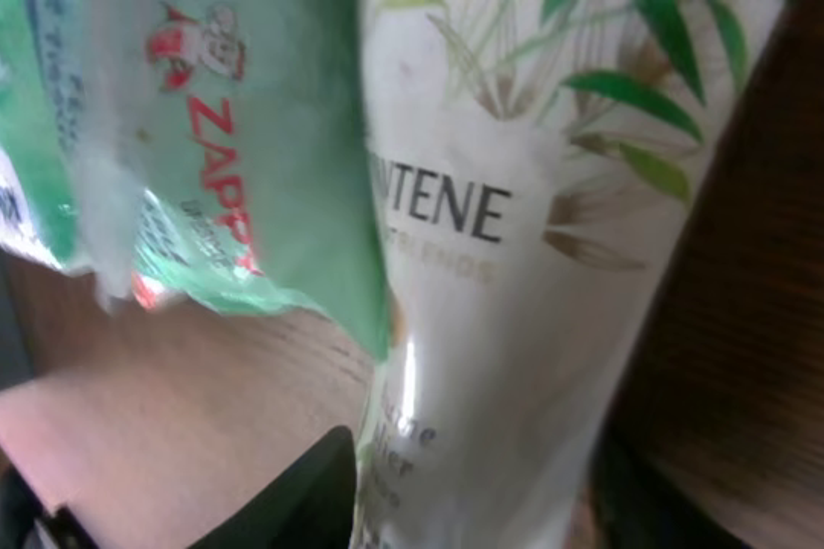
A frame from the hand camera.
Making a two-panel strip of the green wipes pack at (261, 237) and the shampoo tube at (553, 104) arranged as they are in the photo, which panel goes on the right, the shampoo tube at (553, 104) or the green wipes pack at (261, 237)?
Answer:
The shampoo tube
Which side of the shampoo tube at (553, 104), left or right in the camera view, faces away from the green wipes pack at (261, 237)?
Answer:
Right
